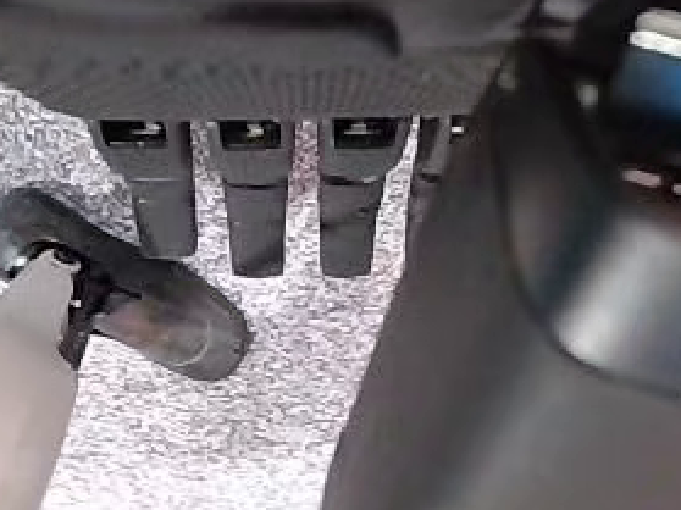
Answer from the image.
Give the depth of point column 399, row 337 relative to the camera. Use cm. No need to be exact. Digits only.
7
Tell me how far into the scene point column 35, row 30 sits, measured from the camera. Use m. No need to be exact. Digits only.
0.07
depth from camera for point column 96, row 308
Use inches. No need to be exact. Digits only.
19
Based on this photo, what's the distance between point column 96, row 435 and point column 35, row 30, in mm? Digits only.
569
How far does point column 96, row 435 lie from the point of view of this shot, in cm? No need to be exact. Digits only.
58
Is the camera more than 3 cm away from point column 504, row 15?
yes
